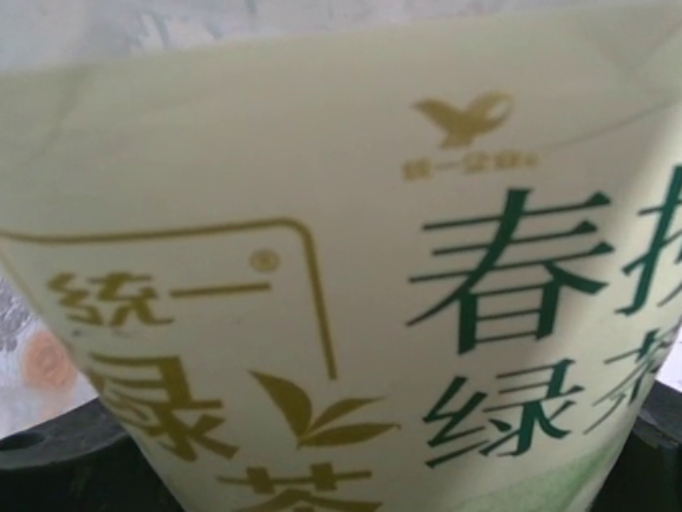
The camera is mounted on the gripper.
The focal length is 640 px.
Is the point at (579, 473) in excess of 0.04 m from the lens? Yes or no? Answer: yes
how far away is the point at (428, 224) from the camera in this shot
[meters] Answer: 0.046 m
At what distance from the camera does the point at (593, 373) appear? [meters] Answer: 0.059 m
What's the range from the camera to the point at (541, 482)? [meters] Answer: 0.071 m
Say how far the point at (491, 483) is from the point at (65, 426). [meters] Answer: 0.051 m
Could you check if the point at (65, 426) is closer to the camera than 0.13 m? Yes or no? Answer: yes
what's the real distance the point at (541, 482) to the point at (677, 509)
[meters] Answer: 0.014 m
